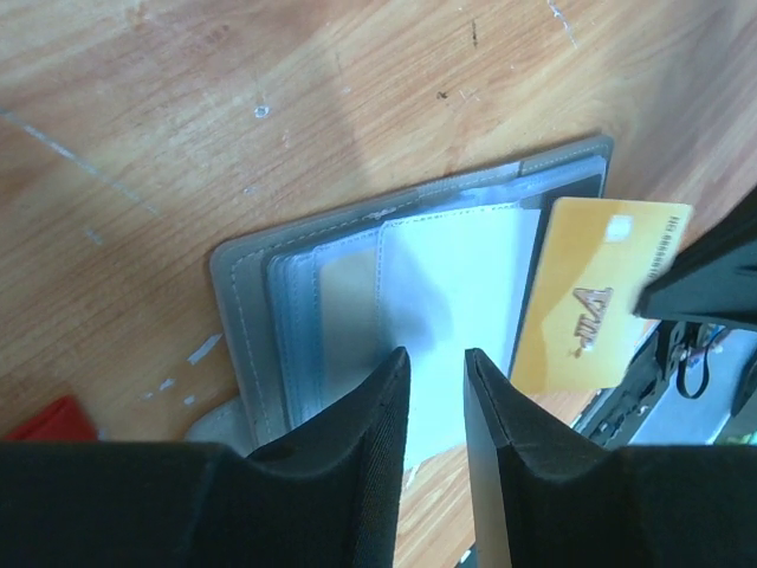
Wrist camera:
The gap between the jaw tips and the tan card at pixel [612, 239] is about 3.1 inches.
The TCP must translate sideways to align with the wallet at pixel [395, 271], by 0.4 inches to the left.
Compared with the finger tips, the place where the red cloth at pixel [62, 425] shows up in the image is lower.
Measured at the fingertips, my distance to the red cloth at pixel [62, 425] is 3.5 inches.
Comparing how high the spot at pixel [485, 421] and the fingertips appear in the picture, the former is lower.
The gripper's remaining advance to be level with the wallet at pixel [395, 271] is 0.4 inches.
